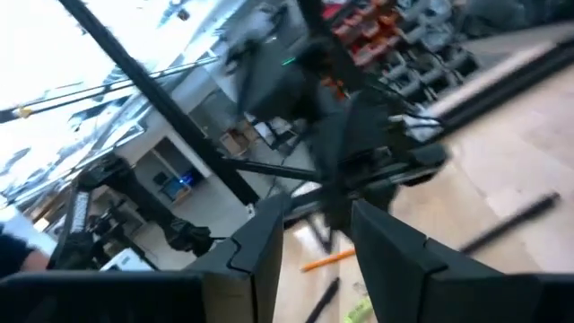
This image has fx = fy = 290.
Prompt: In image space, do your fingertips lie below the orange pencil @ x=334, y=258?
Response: No.

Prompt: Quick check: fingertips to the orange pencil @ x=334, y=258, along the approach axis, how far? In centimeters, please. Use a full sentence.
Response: Looking down the gripper's axis, the fingertips are behind the orange pencil @ x=334, y=258 by 31.5 centimeters.

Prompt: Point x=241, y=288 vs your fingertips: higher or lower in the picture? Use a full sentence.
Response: Point x=241, y=288 is lower in the picture.

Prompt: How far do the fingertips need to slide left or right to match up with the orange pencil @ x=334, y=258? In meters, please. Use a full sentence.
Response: The sideways correction needed to align the end effector with the orange pencil @ x=334, y=258 is 0.068 meters to the right.

